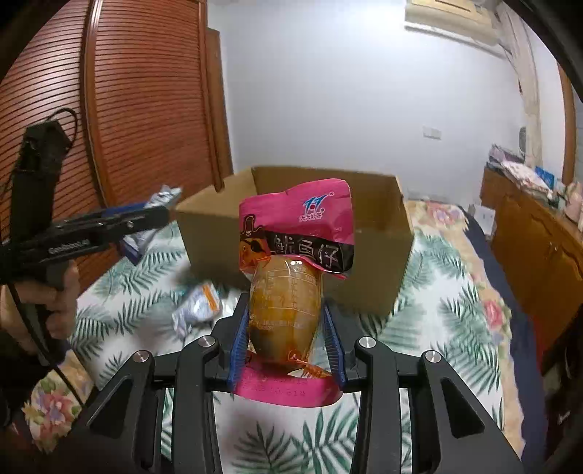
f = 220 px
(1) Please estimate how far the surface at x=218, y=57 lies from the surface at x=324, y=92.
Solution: 1119 mm
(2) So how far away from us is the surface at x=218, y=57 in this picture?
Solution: 1571 mm
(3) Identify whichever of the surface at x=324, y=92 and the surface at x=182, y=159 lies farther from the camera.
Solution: The surface at x=324, y=92
